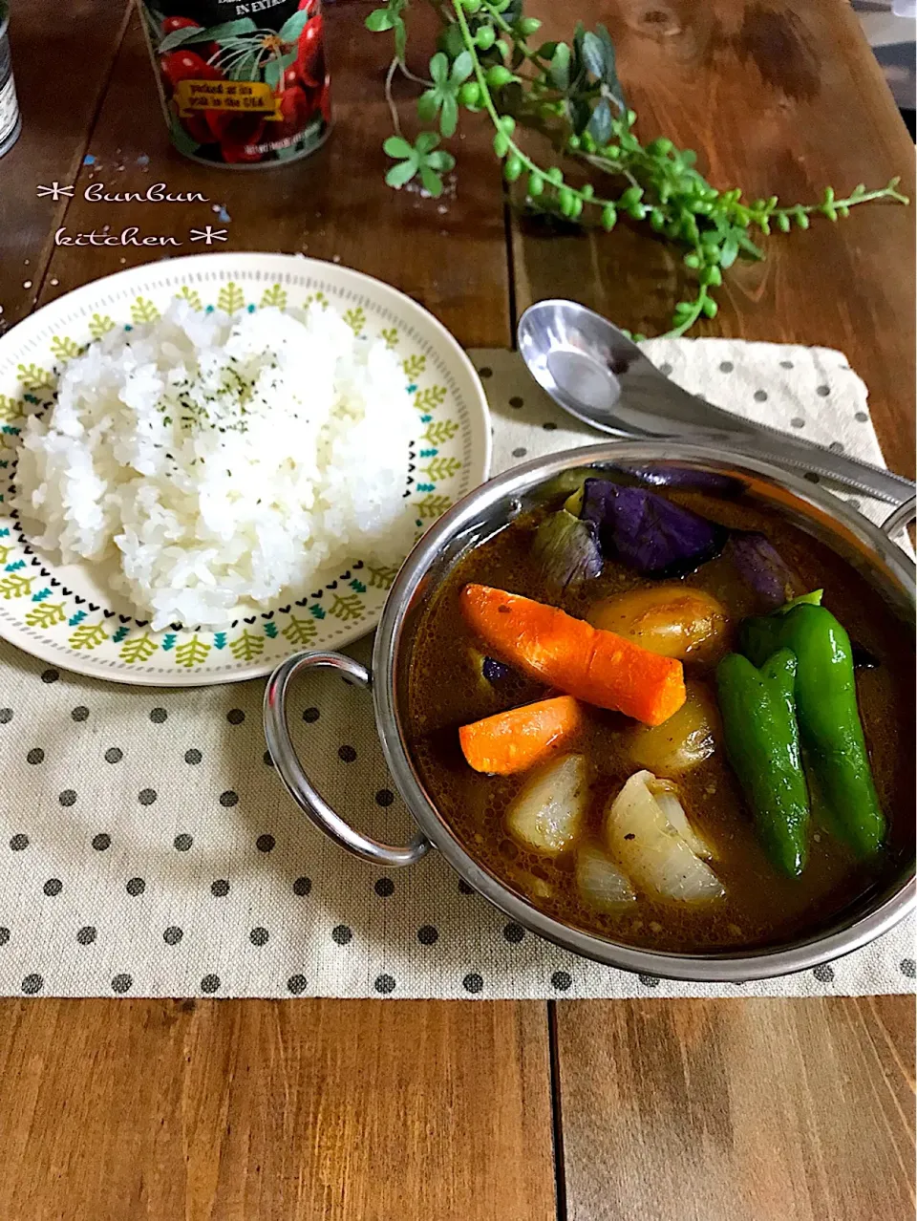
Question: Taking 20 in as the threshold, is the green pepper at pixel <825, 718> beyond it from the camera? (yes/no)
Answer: no

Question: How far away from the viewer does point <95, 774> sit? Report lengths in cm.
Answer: Depth: 40.6 cm.

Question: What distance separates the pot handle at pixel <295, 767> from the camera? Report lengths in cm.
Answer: That's 35.1 cm.

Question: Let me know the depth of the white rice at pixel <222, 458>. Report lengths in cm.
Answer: It's 42.9 cm away.

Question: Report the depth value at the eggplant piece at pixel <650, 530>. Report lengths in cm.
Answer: Maybe 40.1 cm.

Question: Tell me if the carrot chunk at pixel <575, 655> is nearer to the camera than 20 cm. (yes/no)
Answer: no

